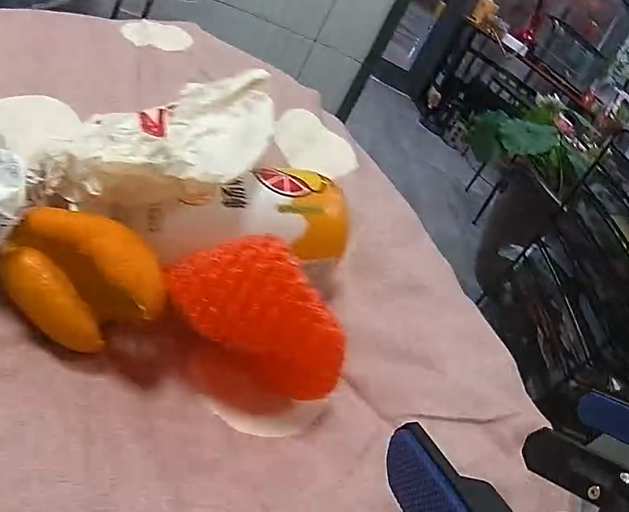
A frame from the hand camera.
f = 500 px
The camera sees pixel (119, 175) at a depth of 0.6 feet.
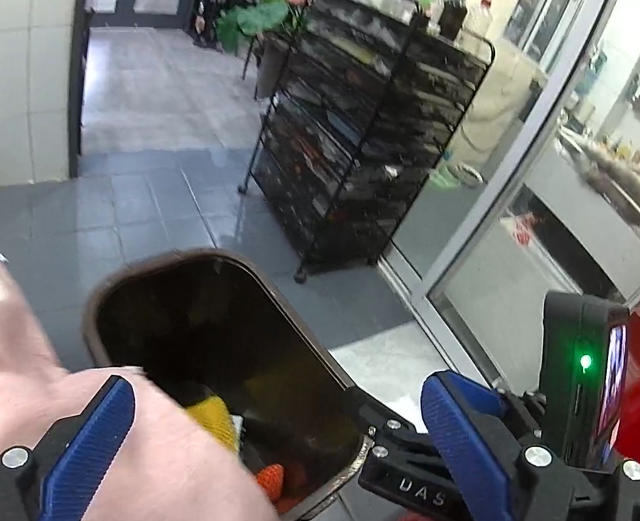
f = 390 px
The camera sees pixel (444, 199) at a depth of 6.7 feet.
